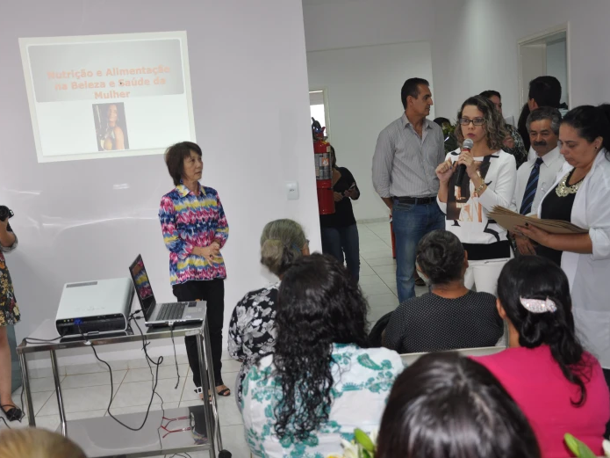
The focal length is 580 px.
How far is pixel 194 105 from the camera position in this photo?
171 inches

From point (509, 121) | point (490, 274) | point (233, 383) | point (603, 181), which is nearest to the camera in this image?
point (603, 181)

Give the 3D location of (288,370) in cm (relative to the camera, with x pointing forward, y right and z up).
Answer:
(155, -4, -38)

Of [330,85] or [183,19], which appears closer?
[183,19]

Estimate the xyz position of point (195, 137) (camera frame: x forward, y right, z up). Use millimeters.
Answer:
(4390, -834, 694)

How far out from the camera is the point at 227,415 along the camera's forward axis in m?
3.52

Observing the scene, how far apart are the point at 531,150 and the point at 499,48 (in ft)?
9.87

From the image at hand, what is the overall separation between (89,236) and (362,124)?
669 cm

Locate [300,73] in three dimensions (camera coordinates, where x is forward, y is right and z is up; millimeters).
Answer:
(4371, -34, 1172)

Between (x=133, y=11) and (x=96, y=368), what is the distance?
107 inches

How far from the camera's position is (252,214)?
4.52m

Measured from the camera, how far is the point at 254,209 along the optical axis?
4.51 metres

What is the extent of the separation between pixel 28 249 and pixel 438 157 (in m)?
3.17

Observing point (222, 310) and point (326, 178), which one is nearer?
point (222, 310)

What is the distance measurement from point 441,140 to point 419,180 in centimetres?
40

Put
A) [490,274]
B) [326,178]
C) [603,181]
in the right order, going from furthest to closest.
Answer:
[326,178] > [490,274] > [603,181]

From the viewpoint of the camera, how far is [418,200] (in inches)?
164

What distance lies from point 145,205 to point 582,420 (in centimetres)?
360

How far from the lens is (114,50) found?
4.25 metres

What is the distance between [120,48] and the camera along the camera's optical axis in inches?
168

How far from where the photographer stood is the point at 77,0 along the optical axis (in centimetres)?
416

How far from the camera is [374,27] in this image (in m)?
8.17
